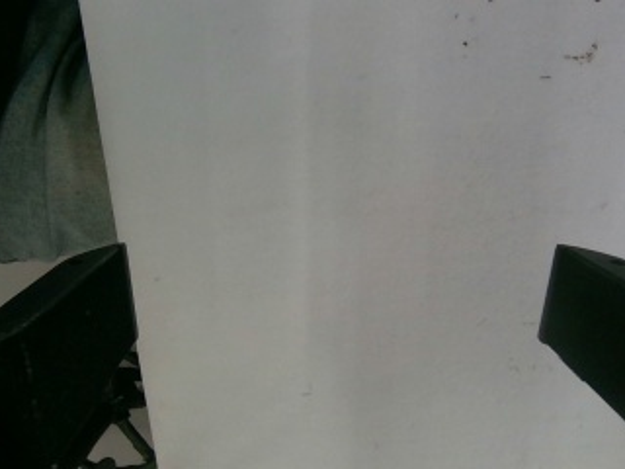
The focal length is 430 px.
Operator: How far away does point (500,79) sit from the point where this was shot in centimetres?
Robot: Estimated at 20.5 cm.
Operator: Is point (620,86) out past 10 cm from the camera? Write 1 for yes and 0 for no.
Robot: 1
Operator: Which lies at a shorter distance from the camera: point (606,280) or point (520,133)?
Robot: The closer one is point (606,280).
Operator: Estimate depth: point (434,163). [centimetres]
Robot: 21.6 cm.
Operator: Find the distance between point (606,280) and point (434,163). [centimetres]
Robot: approx 14.3 cm
